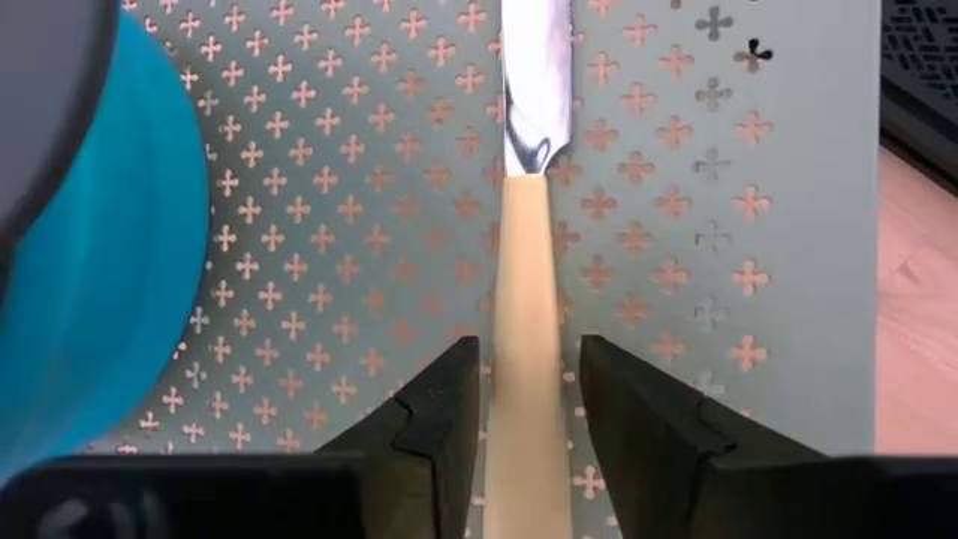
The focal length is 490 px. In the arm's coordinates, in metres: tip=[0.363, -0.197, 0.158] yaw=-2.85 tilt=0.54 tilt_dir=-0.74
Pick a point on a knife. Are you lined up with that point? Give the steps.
Knife: pixel (527, 285)
Where the gripper would land: (528, 355)
Gap right in the picture: about 0.000 m
Gap up in the picture: about 0.016 m
Picture right, in the arm's axes = (cos(yaw), sin(yaw)) = (cos(-2.85), sin(-2.85)) = (-0.958, -0.287)
Picture up, in the arm's axes = (-sin(yaw), cos(yaw)) = (0.287, -0.958)
Move = gap right * picture right + gap up * picture up = 0.000 * (-0.958, -0.287) + 0.016 * (0.287, -0.958) = (0.005, -0.015) m
Goal = tip + move = (0.363, -0.197) + (0.005, -0.015) = (0.368, -0.212) m
Distance to move = sqrt(0.005^2 + (-0.015)^2) = 0.016 m
Lined up (within 0.02 m)? 0.016 < 0.02, so yes
